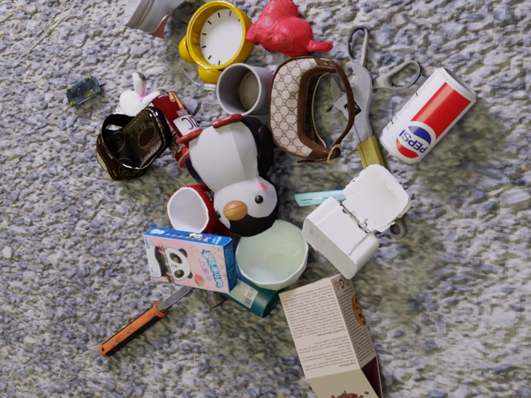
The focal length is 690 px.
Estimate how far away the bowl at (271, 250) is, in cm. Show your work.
Edges: (235, 254), (308, 254)
Physical size ≈ 11.7 cm
Size in the image = 308 − 235 = 73 px
Depth = focal length × physical size ÷ size in the image = 690 × 11.7 ÷ 73 = 110.6 cm
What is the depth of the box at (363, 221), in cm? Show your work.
Edges: (321, 253), (402, 185)
Physical size ≈ 15.7 cm
Size in the image = √((402 − 321)² + (253 − 185)²) = 106 px
Depth = focal length × physical size ÷ size in the image = 690 × 15.7 ÷ 106 = 102.2 cm
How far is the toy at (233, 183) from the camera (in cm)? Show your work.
Edges: (214, 121), (263, 231)
Physical size ≈ 19.2 cm
Size in the image = √((263 − 214)² + (231 − 121)²) = 120 px
Depth = focal length × physical size ÷ size in the image = 690 × 19.2 ÷ 120 = 110.4 cm
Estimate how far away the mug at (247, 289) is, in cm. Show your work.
Edges: (235, 273), (278, 298)
Physical size ≈ 8.3 cm
Size in the image = √((278 − 235)² + (298 − 273)²) = 50 px
Depth = focal length × physical size ÷ size in the image = 690 × 8.3 ÷ 50 = 114.5 cm
